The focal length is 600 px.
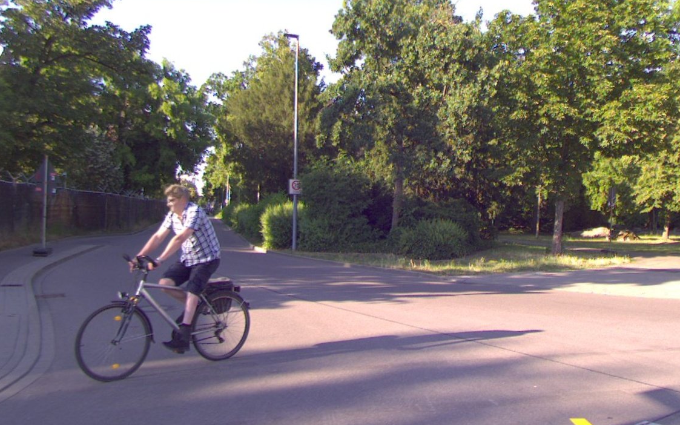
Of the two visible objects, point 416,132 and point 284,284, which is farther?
point 416,132

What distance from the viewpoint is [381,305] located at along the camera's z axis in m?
10.1

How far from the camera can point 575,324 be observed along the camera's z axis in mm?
8514

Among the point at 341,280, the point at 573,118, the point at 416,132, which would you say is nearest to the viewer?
the point at 341,280

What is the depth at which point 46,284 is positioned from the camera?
1292 cm

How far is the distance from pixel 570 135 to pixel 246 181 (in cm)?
2280

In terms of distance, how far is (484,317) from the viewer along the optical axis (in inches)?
355

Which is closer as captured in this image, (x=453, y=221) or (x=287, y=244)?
(x=453, y=221)

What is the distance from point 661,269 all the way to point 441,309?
39.9 feet

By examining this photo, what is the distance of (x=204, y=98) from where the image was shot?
7280 centimetres

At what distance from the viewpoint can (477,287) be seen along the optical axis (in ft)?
44.5

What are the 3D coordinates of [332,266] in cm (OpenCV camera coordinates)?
(-20, 161, 1849)

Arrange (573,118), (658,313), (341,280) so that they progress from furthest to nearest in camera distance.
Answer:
(573,118) > (341,280) > (658,313)

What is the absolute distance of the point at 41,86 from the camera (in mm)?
27276

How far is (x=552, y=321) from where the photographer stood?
28.4ft

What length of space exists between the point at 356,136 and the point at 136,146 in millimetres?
41578

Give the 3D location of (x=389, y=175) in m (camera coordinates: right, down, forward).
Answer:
(2.29, -1.65, 27.58)

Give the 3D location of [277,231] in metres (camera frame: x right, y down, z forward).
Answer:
(-2.63, 0.77, 25.58)

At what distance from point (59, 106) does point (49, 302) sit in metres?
20.6

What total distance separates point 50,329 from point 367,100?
14.3m

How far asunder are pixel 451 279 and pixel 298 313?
24.5 ft

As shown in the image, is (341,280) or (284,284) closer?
(284,284)

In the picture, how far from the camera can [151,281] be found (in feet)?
19.4
